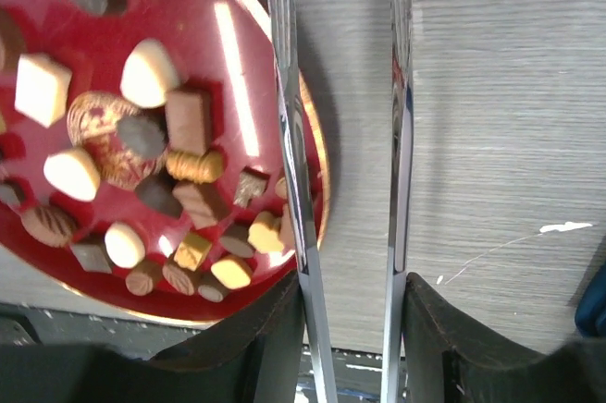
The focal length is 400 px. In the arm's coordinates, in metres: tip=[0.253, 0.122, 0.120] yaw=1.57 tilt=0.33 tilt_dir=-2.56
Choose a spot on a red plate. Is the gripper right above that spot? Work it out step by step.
Red plate: at (213, 32)
Spot straight below the gripper: (388, 154)
Offset right in the image ≈ -0.096 m
Offset up in the image ≈ 0.065 m
Image right, in the arm's axes = (cos(yaw), sin(yaw)) = (cos(1.57), sin(1.57)) = (0.001, 1.000)
Image up, in the arm's axes = (-sin(yaw), cos(yaw)) = (-1.000, 0.001)
Move = offset right · image right + offset up · image up = -0.096 · (0.001, 1.000) + 0.065 · (-1.000, 0.001) = (-0.065, -0.096) m
Target = tip + move = (0.253, 0.122) + (-0.065, -0.096) = (0.188, 0.026) m
Distance to move = √((-0.065)² + (-0.096)²) = 0.116 m
Lined up (within 0.02 m)? 0.116 ≥ 0.02, so no
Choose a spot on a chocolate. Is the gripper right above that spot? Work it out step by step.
Chocolate: at (49, 225)
Spot straight below the gripper: (388, 154)
Offset right in the image ≈ -0.252 m
Offset up in the image ≈ -0.070 m
Image right, in the arm's axes = (cos(yaw), sin(yaw)) = (cos(1.57), sin(1.57)) = (0.001, 1.000)
Image up, in the arm's axes = (-sin(yaw), cos(yaw)) = (-1.000, 0.001)
Move = offset right · image right + offset up · image up = -0.252 · (0.001, 1.000) + (-0.070) · (-1.000, 0.001) = (0.070, -0.252) m
Target = tip + move = (0.253, 0.122) + (0.070, -0.252) = (0.323, -0.130) m
Distance to move = √(0.070² + (-0.252)²) = 0.262 m
Lined up (within 0.02 m)? 0.262 ≥ 0.02, so no
